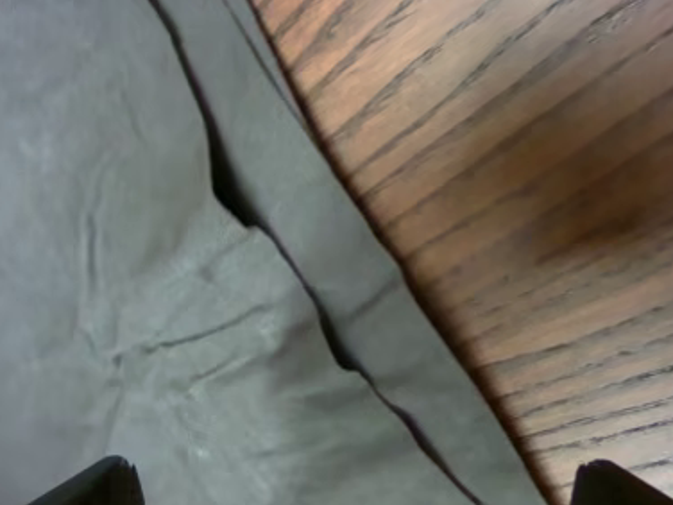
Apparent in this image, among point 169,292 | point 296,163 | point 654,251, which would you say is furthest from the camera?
point 169,292

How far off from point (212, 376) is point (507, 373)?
0.285 ft

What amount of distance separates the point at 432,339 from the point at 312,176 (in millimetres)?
51

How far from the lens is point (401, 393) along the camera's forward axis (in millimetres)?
155

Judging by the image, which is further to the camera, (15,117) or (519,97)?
(15,117)

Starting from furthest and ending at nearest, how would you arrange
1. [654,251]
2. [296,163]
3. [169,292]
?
[169,292] → [296,163] → [654,251]

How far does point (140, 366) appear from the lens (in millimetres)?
184

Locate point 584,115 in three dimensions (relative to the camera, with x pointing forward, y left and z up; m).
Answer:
(0.122, -0.053, 0.029)

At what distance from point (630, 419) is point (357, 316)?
0.234 feet

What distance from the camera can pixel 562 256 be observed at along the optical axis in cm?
13.1

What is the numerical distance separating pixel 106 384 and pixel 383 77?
0.439ft

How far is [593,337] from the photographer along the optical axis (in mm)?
133

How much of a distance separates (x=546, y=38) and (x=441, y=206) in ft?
0.139

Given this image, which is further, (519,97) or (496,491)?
(496,491)

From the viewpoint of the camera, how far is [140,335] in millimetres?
181

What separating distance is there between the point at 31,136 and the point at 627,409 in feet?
0.594

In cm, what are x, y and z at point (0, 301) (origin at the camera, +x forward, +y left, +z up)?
(20.2, 11.5, -1.7)

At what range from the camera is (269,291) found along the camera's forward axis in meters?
0.161

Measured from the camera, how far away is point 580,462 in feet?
0.463

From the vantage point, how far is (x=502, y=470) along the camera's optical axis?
15.0 centimetres

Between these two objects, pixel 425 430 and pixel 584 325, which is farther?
pixel 425 430

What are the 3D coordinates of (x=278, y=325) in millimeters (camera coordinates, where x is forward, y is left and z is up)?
(163, 16, -20)

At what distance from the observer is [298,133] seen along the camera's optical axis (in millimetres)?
146
